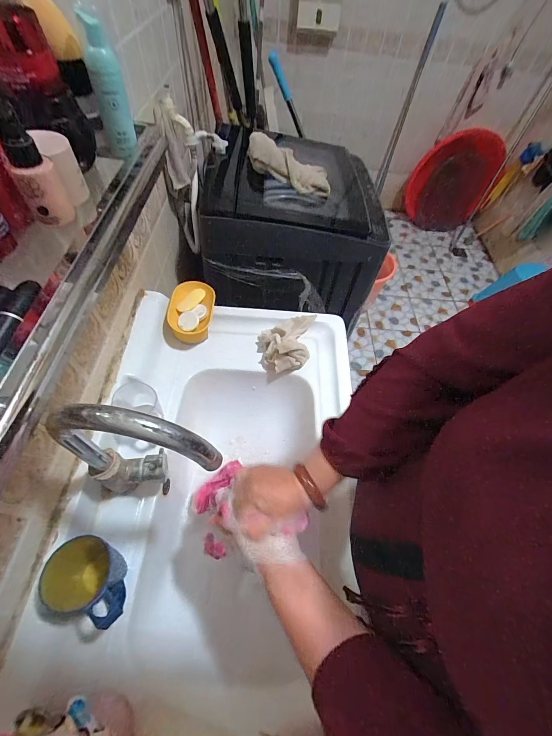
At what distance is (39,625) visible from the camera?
38.2 centimetres

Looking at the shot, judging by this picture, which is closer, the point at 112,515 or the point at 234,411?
the point at 112,515

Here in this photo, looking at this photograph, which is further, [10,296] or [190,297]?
[190,297]

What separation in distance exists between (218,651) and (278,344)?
0.523 meters

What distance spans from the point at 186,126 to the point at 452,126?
211.3 cm

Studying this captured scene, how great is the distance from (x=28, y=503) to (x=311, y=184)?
3.084 feet

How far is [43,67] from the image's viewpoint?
29.8 cm

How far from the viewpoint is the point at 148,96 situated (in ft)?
2.416

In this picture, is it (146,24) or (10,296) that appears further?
(146,24)

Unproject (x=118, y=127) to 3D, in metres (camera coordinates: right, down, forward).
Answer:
(-0.196, -0.300, 0.377)

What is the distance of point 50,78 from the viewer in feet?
1.002

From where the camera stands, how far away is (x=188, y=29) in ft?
3.079

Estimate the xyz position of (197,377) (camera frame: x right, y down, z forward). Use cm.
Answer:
(-17.4, 2.1, 66.7)

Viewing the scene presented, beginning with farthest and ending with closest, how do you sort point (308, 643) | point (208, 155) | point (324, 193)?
point (208, 155), point (324, 193), point (308, 643)

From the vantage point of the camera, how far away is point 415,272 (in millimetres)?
2193

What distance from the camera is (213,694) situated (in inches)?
15.53

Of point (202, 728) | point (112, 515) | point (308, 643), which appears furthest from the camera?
point (112, 515)

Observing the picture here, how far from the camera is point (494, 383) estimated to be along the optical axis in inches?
11.67

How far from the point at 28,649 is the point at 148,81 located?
3.608ft

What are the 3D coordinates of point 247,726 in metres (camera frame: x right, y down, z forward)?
(-0.037, 0.456, 0.378)

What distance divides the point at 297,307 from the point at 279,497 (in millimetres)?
695

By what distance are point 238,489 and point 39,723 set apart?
0.258 metres

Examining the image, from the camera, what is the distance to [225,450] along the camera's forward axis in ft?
2.254
